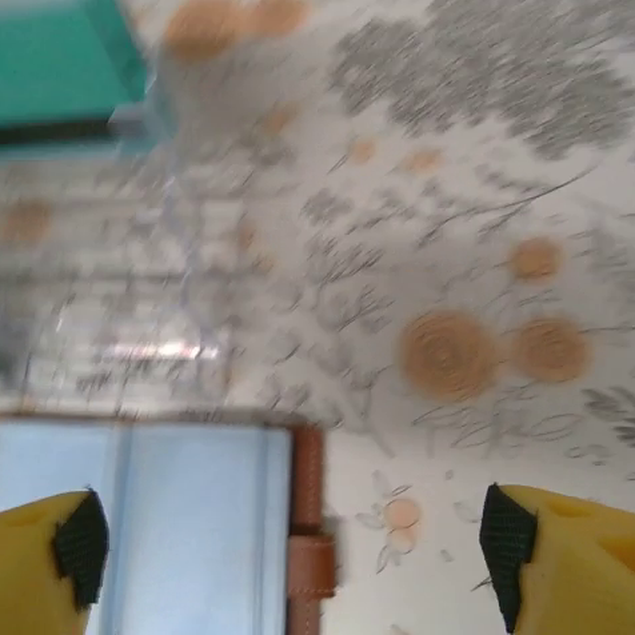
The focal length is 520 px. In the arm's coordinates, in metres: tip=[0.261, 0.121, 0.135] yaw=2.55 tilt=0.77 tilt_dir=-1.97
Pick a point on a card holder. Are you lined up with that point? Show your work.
Card holder: at (310, 558)
Where the gripper would land if lowered vertically: (351, 496)
Gap right in the image ≈ -0.015 m
Gap up in the image ≈ -0.022 m
Image right, in the arm's axes = (cos(yaw), sin(yaw)) = (cos(2.55), sin(2.55)) = (-0.830, 0.558)
Image up, in the arm's axes = (-sin(yaw), cos(yaw)) = (-0.558, -0.830)
Move = gap right · image right + gap up · image up = -0.015 · (-0.830, 0.558) + (-0.022) · (-0.558, -0.830) = (0.025, 0.010) m
Goal = tip + move = (0.261, 0.121) + (0.025, 0.010) = (0.286, 0.131) m
Length of the move = √(0.025² + 0.010²) = 0.027 m
Lined up (within 0.02 m)? 0.027 ≥ 0.02, so no
